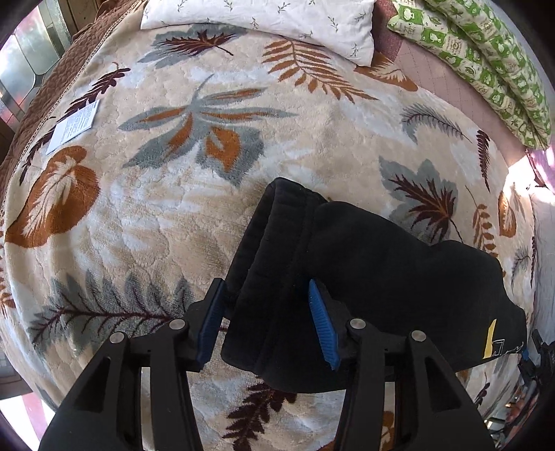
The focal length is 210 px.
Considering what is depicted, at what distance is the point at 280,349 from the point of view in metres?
0.105

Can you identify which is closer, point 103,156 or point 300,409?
point 300,409

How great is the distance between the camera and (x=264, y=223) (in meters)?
0.130

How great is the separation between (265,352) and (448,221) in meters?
0.251

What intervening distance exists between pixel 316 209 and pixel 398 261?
69 mm

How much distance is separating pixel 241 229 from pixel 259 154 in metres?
0.066

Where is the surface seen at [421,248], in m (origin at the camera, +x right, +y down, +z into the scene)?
(0.121, 0.017, 0.135)

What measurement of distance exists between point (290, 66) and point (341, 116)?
10.4 centimetres

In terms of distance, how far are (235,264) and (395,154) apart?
0.212 meters

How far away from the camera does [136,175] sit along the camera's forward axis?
0.153m

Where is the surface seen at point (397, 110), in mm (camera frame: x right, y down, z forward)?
(188, -169, 232)

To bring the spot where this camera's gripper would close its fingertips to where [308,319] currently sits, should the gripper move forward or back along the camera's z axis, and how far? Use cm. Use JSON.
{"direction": "back", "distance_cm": 2.0}

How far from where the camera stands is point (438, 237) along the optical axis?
182mm

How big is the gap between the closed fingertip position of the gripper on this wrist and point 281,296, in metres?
0.021

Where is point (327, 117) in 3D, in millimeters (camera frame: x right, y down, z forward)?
(64, -115, 197)

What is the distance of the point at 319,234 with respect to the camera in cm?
12.3

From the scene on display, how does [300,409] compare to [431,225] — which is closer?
[300,409]

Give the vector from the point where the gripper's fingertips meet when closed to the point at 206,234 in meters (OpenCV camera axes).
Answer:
(-0.042, -0.030, 0.013)

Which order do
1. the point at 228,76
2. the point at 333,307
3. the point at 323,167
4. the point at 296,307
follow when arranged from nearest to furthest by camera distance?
1. the point at 333,307
2. the point at 296,307
3. the point at 323,167
4. the point at 228,76

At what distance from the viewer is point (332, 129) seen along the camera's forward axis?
7.58 inches

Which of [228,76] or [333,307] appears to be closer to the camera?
[333,307]

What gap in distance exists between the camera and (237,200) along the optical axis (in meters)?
0.152

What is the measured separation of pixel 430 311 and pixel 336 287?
8.3 cm

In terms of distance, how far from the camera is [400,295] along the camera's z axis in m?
0.118

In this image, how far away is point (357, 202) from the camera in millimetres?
175

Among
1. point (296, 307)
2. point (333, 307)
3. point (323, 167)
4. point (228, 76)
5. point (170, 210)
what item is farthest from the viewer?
point (228, 76)

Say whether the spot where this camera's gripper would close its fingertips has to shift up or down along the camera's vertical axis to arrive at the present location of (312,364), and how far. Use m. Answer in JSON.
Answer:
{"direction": "down", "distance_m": 0.045}
